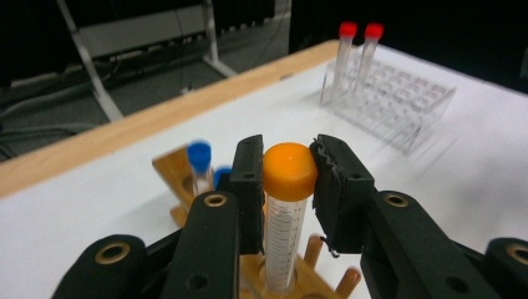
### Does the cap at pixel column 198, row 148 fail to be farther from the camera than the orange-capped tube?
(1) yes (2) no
2

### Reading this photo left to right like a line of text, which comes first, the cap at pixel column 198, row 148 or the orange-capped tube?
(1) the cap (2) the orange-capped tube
1

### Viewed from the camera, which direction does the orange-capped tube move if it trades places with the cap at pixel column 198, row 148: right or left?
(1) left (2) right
1

